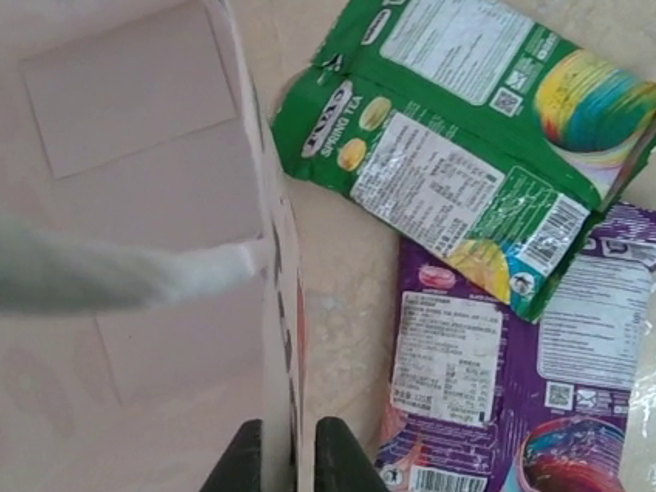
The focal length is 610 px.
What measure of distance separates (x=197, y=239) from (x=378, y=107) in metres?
0.121

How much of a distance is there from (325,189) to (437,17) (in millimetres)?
103

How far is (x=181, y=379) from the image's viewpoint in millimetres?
334

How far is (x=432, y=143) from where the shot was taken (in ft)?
0.961

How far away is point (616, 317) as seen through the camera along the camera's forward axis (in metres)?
0.300

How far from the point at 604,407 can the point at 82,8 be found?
13.09 inches

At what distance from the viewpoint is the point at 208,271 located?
330mm

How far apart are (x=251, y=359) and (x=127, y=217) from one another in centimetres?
10.6

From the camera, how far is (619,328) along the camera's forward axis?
0.982 feet

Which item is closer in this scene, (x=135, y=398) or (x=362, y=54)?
(x=362, y=54)

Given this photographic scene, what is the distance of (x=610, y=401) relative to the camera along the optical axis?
294 mm

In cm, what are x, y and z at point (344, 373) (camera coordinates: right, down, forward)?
(0.8, 7.0, 33.3)

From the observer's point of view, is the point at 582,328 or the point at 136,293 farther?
the point at 136,293

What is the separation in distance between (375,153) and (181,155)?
0.358 feet

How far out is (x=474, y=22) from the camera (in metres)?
0.302

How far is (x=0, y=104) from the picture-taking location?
312mm

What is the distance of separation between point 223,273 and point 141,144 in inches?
3.36

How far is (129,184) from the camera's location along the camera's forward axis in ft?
1.087

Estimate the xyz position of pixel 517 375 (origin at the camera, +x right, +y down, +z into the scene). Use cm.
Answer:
(9.0, 6.2, 29.6)

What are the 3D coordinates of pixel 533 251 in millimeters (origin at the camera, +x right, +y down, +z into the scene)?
(96, 2, 290)
